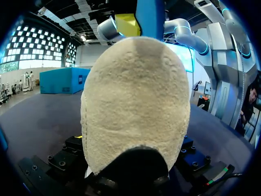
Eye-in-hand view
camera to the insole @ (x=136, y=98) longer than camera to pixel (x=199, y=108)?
No
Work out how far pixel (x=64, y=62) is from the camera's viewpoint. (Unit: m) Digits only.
4.27
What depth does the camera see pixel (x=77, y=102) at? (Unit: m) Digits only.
0.28
